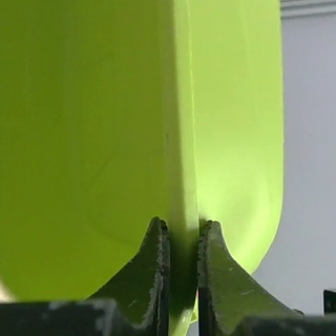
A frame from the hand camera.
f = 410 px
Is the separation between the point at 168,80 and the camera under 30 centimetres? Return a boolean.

True

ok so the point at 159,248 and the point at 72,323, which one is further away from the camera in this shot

The point at 159,248

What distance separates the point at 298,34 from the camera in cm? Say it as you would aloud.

Eighty-four centimetres

